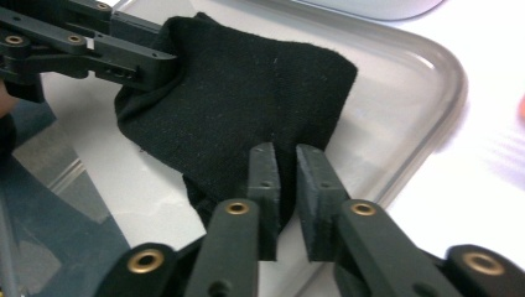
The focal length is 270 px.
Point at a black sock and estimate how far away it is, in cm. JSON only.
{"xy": [258, 89], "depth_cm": 11.9}
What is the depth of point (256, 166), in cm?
8.4
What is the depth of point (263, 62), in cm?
12.2
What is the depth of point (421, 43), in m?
0.13
